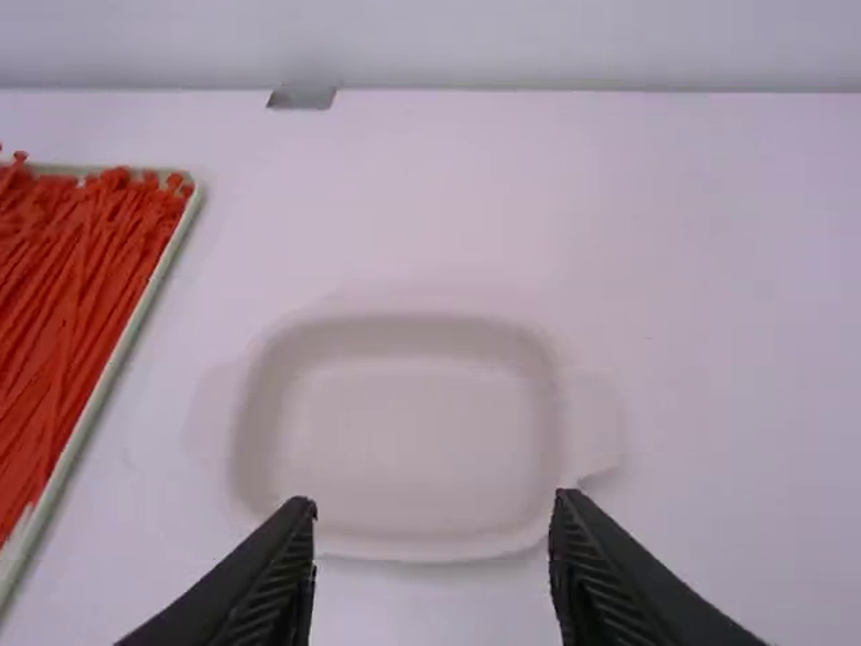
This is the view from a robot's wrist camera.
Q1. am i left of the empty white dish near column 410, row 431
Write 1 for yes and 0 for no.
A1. 0

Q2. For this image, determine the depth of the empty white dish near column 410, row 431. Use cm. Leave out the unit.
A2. 32.3

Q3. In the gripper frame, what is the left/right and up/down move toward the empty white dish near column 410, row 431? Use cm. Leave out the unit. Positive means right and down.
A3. [-1.5, 12.4]

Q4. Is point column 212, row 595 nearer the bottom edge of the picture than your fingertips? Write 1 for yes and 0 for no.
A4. 1

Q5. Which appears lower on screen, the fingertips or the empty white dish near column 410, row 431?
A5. the fingertips

